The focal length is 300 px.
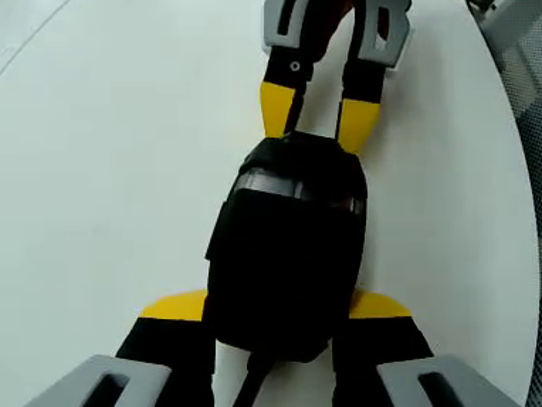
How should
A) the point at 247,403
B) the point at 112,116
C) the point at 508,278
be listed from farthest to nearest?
the point at 112,116 → the point at 508,278 → the point at 247,403

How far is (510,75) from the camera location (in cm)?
23.8

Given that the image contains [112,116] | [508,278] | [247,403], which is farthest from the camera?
[112,116]

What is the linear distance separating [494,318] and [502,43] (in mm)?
305

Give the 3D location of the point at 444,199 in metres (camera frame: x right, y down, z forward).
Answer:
(0.118, 0.001, 0.182)

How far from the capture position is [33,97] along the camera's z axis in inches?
8.81

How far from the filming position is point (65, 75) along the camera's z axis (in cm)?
23.3

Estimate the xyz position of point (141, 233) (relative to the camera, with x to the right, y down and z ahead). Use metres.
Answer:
(-0.079, 0.020, 0.173)

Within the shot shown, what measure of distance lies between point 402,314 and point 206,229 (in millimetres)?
121

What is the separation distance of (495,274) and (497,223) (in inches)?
1.52

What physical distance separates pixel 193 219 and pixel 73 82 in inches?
7.64

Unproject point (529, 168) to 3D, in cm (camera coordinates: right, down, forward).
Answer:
(25.4, -2.2, 21.4)

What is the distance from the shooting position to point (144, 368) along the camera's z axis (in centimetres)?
6.4

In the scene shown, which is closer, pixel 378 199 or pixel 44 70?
pixel 378 199

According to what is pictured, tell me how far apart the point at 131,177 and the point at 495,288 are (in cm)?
26.1

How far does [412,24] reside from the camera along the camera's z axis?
253 millimetres

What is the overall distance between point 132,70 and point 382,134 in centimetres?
21.9

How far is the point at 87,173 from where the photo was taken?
189 millimetres

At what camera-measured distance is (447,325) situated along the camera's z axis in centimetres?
15.6

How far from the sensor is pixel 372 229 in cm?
17.9

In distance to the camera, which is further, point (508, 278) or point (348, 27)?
point (348, 27)

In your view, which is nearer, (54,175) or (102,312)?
(102,312)

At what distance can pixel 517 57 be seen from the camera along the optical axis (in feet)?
0.737
